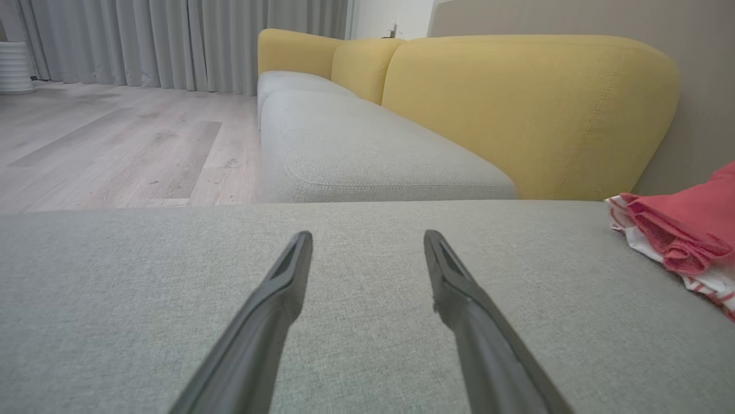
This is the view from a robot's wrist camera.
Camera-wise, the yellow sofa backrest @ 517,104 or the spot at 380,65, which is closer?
the yellow sofa backrest @ 517,104
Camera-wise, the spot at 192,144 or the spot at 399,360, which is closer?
the spot at 399,360
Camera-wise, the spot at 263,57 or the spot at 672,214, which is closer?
the spot at 672,214
